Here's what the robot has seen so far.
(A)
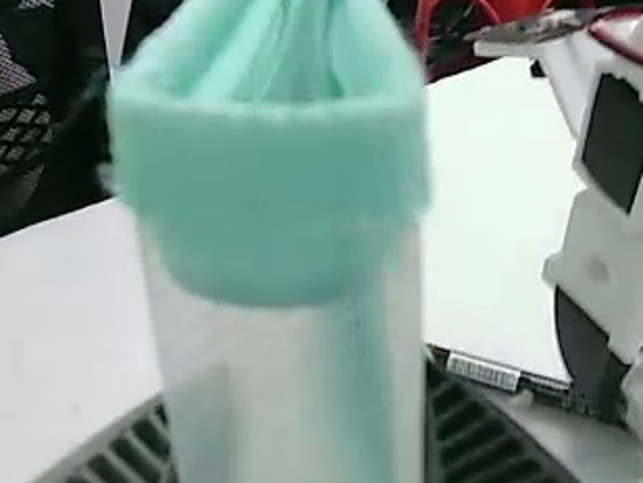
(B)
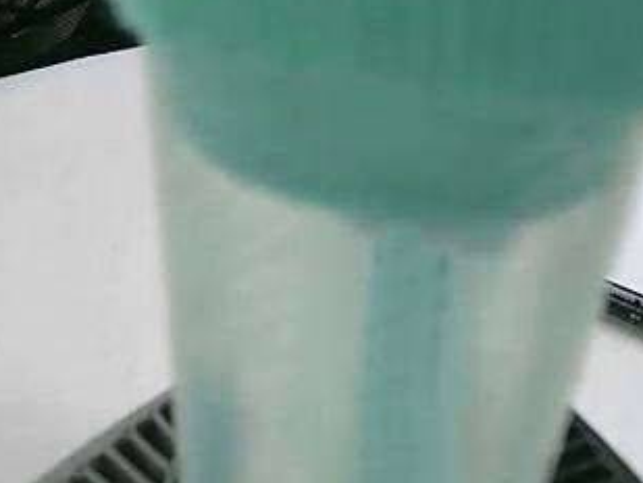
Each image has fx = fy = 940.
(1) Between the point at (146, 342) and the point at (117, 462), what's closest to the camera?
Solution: The point at (117, 462)
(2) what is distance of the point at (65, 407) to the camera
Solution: 29.8 cm
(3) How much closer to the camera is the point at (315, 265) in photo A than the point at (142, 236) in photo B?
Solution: 28.5 cm
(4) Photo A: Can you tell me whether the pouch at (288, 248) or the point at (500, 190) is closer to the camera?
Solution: The pouch at (288, 248)
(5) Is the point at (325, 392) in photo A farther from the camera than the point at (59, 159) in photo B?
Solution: No
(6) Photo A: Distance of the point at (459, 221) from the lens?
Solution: 41.9 cm
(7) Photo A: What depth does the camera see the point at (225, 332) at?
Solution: 8.8 cm
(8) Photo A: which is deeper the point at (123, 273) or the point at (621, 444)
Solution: The point at (123, 273)
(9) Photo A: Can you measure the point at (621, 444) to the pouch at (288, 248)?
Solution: 26.4 cm
